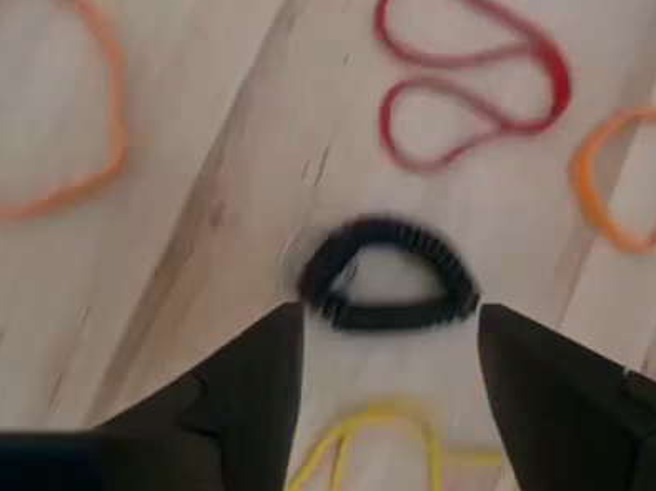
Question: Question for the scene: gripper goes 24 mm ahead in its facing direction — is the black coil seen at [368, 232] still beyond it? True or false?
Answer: True

